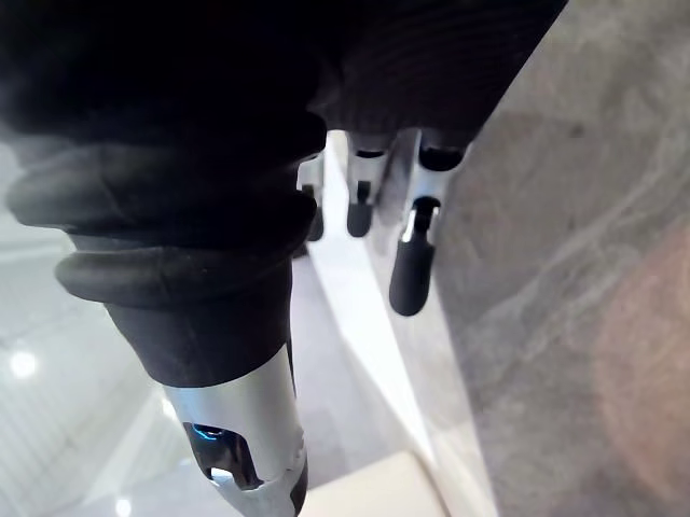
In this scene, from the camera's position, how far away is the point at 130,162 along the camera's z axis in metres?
0.048

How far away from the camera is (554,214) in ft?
0.349

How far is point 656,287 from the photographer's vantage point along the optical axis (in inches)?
4.64

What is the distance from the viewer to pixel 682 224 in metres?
0.113

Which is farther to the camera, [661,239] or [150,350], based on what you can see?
[661,239]

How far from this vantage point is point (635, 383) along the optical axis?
12.9 centimetres

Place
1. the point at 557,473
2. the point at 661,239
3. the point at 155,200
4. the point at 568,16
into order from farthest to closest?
the point at 557,473 > the point at 661,239 > the point at 568,16 > the point at 155,200

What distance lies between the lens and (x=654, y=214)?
0.362ft

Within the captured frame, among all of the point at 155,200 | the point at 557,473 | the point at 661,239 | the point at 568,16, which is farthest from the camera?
the point at 557,473

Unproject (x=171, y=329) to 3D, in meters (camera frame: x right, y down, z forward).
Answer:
(-0.031, 0.011, 0.062)

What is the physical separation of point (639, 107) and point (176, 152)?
5.29 inches

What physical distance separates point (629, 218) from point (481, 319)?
60 mm

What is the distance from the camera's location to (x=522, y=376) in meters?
0.121

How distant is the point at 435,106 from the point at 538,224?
0.061 m

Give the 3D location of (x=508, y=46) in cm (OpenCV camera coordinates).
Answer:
(3.0, -3.9, 5.6)

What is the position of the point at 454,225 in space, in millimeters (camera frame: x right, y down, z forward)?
(38, -15, 105)

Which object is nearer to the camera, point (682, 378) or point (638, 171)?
point (638, 171)

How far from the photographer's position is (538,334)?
11.7 cm

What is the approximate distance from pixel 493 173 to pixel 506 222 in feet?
0.053

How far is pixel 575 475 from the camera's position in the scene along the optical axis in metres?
0.138

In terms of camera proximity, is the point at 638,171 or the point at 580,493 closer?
the point at 638,171
